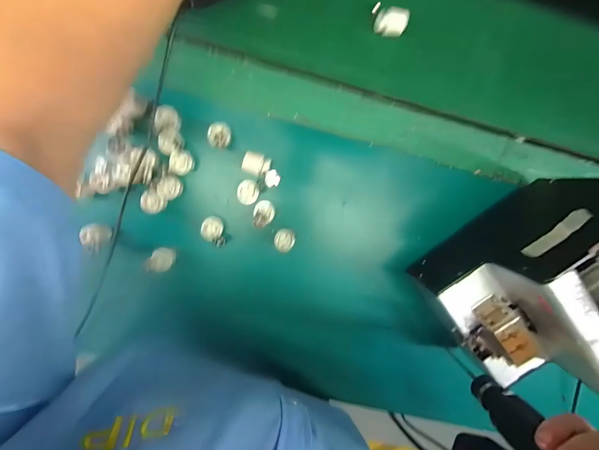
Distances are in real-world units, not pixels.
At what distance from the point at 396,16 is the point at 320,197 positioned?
22.7 centimetres

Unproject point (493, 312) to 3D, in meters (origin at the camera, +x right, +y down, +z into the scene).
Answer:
(0.180, 0.082, 0.291)

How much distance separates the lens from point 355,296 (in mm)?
448

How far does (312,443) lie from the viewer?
245mm

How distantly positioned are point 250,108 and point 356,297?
0.946 feet

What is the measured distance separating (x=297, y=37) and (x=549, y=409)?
0.584 meters

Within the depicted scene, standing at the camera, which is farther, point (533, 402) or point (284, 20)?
point (533, 402)

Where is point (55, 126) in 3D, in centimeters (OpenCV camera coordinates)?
(-14.5, -5.8, 18.6)

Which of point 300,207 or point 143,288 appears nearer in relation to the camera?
point 143,288

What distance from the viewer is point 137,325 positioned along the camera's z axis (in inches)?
13.72

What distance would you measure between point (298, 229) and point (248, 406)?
266mm

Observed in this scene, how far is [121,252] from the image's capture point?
335mm

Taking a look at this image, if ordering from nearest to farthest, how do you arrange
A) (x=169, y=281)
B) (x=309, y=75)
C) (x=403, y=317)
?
1. (x=309, y=75)
2. (x=169, y=281)
3. (x=403, y=317)

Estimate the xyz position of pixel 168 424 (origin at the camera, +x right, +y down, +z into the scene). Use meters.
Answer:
(-0.078, 0.119, 0.187)

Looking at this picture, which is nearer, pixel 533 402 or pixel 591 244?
pixel 591 244

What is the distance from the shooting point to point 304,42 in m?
0.348

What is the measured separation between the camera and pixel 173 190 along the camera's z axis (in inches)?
12.53

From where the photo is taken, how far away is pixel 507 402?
246 mm

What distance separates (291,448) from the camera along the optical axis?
0.751 feet

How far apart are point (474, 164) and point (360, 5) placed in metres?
0.214

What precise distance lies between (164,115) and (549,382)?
1.925 ft

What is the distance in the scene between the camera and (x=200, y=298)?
0.403 metres

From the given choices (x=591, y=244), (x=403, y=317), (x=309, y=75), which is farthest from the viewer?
(x=403, y=317)
